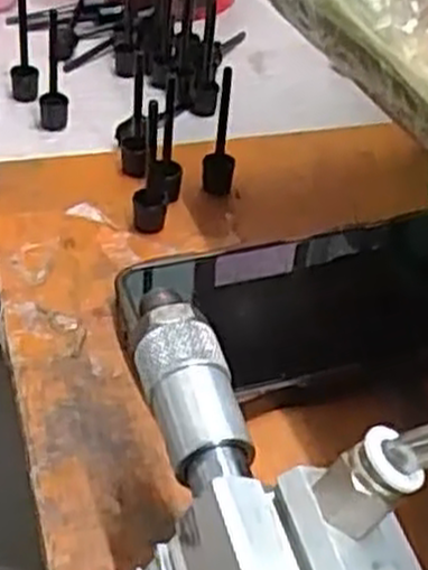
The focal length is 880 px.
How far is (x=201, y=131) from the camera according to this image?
1.519 feet

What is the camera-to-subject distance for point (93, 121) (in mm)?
461

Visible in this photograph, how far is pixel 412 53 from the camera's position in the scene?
0.836 ft

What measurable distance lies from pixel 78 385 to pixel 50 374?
1.2 centimetres

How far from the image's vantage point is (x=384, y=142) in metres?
0.454

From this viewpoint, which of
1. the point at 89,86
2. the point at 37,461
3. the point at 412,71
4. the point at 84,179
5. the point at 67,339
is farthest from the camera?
the point at 89,86

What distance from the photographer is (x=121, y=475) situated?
29.7 centimetres

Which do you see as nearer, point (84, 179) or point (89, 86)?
point (84, 179)

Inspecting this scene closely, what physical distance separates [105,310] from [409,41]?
0.526 ft

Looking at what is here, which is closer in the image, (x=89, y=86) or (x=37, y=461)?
(x=37, y=461)

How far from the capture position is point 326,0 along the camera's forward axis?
283 mm

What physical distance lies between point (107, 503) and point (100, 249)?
5.00 inches

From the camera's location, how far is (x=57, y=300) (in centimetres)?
35.8

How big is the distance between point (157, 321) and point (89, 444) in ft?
0.255

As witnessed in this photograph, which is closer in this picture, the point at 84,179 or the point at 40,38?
the point at 84,179

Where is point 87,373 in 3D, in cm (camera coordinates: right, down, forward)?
(-4.7, 3.3, 33.0)

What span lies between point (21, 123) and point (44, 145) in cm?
2.6

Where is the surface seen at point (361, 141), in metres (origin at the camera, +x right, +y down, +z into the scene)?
(0.076, -0.074, 0.454)

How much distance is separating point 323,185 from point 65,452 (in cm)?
19.4

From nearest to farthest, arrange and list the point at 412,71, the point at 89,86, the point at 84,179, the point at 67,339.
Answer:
the point at 412,71
the point at 67,339
the point at 84,179
the point at 89,86

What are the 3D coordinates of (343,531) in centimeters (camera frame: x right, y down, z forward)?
(2.6, 5.0, 18.2)

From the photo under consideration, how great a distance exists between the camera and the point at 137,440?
30.9 cm

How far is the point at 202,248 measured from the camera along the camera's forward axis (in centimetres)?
37.9
